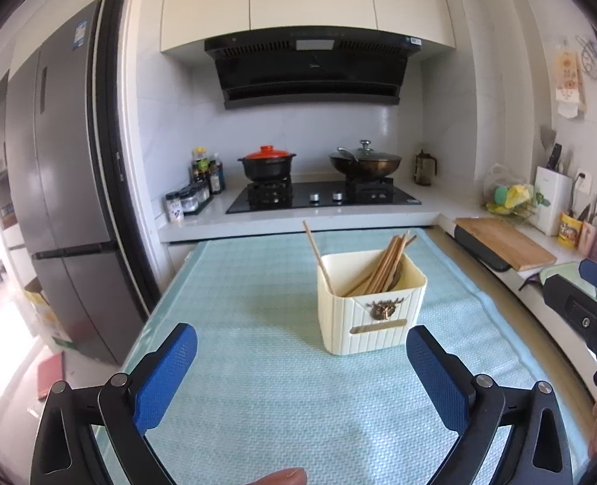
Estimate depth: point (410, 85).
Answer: Along the camera's viewing axis, point (410, 85) is 1.111 m out.
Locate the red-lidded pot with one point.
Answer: (266, 165)
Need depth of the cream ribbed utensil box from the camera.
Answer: The distance between the camera and the cream ribbed utensil box comes out to 0.348 m.
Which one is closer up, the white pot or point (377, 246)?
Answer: This image doesn't seem to have a white pot in it.
